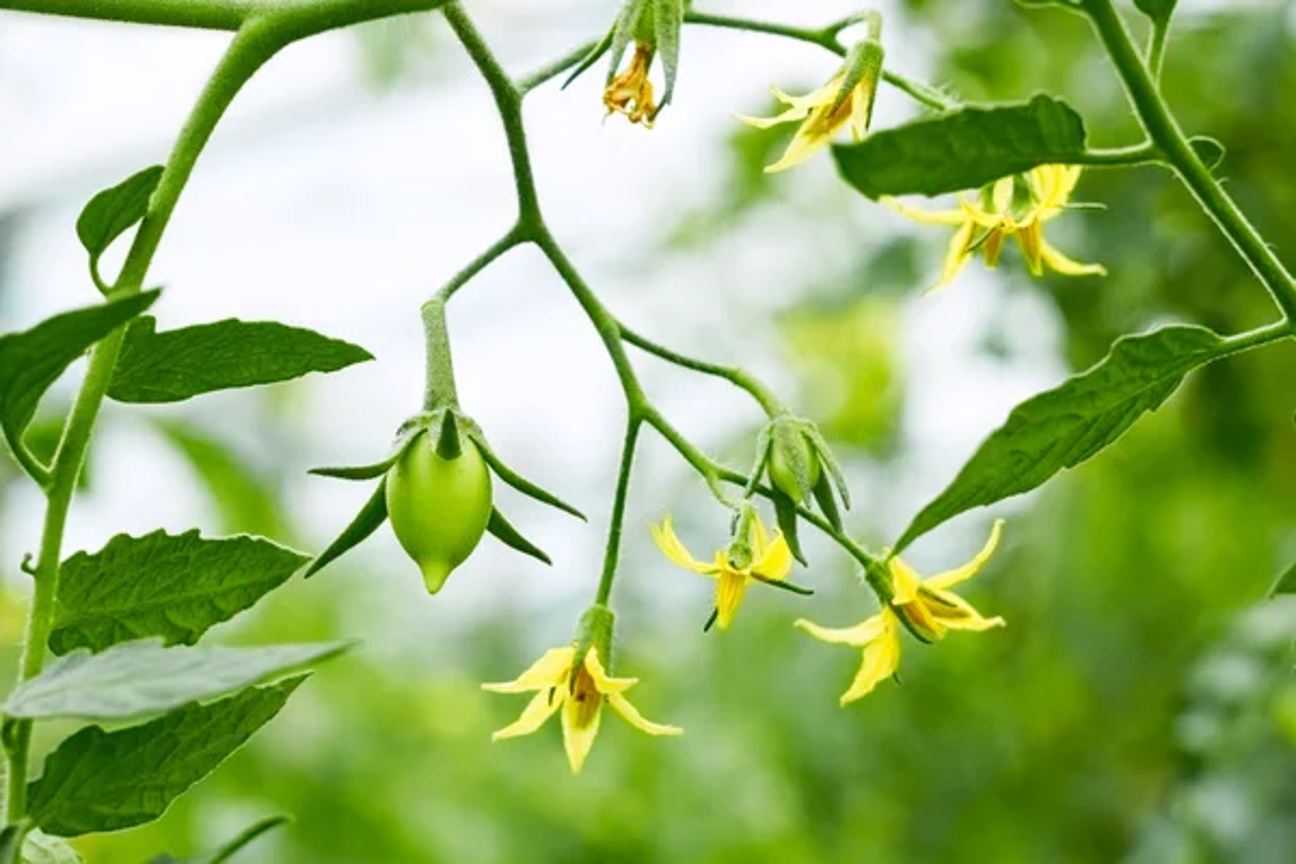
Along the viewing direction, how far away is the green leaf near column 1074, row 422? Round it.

approx. 30 centimeters

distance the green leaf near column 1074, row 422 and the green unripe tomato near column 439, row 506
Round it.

approx. 8 centimeters

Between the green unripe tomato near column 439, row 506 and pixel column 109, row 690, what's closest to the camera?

pixel column 109, row 690

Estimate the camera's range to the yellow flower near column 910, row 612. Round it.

approx. 36 centimeters

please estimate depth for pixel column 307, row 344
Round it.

approx. 32 centimeters

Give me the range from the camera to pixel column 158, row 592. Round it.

approx. 32 centimeters

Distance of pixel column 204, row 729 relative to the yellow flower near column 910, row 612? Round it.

approx. 10 centimeters

